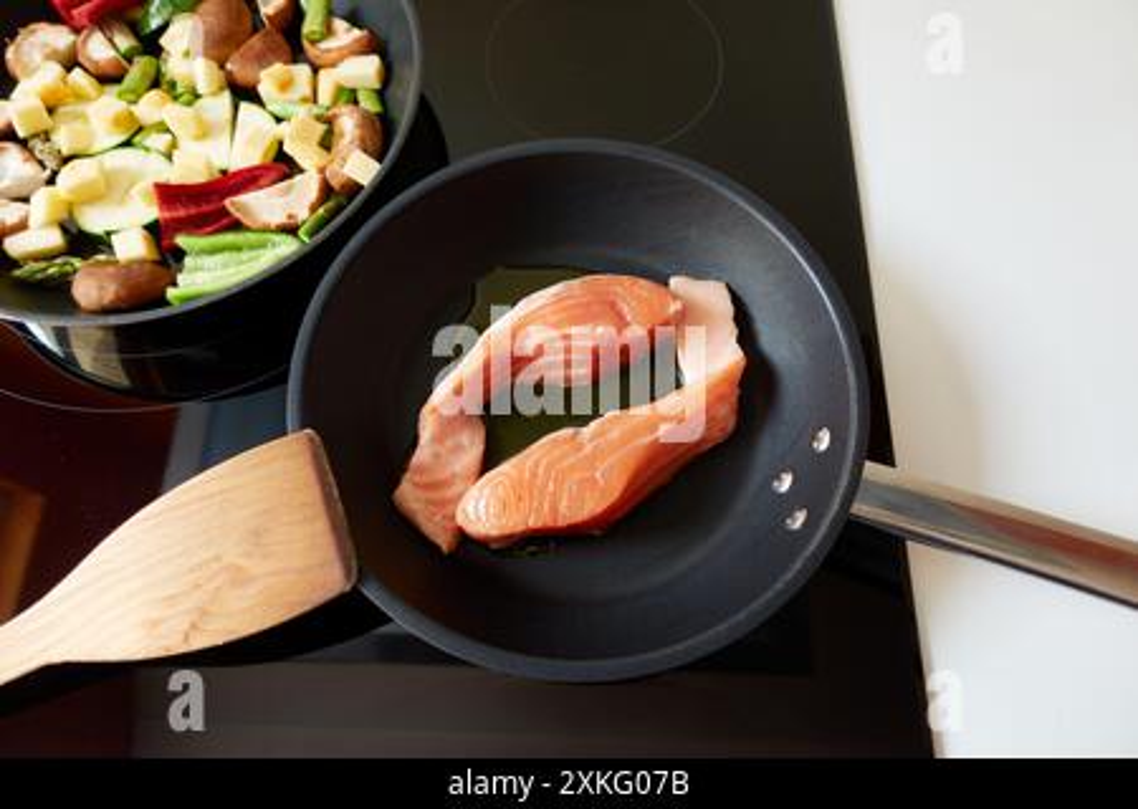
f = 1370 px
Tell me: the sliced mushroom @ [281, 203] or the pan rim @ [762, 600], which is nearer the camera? The pan rim
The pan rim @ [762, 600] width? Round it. Around 9 in
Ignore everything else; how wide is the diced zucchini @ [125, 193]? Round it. Around 2 in
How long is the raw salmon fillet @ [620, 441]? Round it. Around 6 in
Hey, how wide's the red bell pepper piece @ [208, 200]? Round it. Around 1 in
